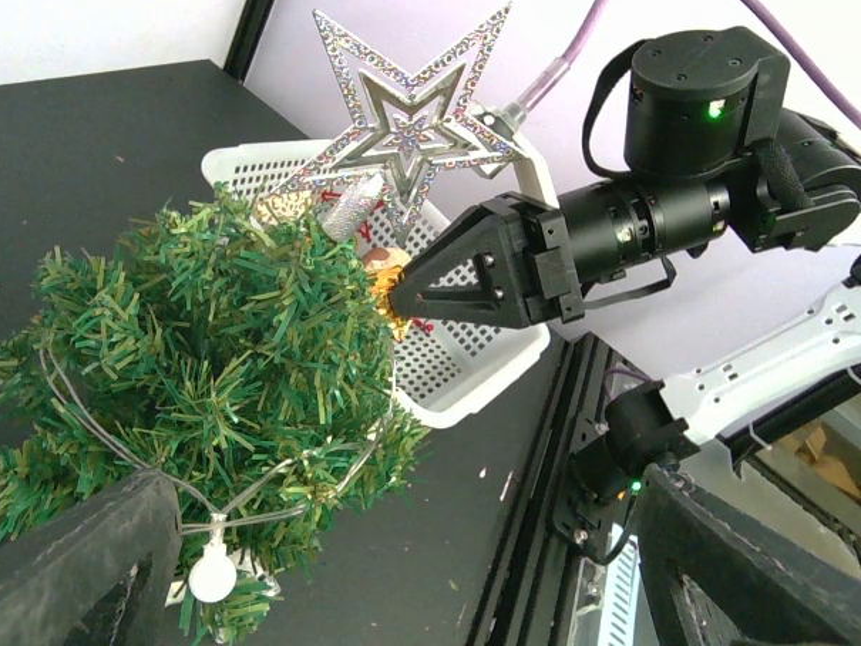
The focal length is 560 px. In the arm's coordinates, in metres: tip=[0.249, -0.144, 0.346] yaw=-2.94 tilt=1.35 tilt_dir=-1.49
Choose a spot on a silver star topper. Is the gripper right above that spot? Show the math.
Silver star topper: pixel (413, 133)
Spot straight below the gripper: below the image
Error right in the image: about -0.006 m
Error up in the image: about 0.127 m
Image right, in the arm's axes = (cos(yaw), sin(yaw)) = (cos(-2.94), sin(-2.94)) = (-0.980, -0.200)
Image up, in the arm's axes = (-sin(yaw), cos(yaw)) = (0.200, -0.980)
Move = error right * image right + error up * image up = -0.006 * (-0.980, -0.200) + 0.127 * (0.200, -0.980) = (0.031, -0.123) m
New position = tip + move = (0.249, -0.144) + (0.031, -0.123) = (0.280, -0.267) m
Length of the move = sqrt(0.031^2 + (-0.123)^2) = 0.127 m
Lined up (within 0.02 m)? 0.127 >= 0.02, so no
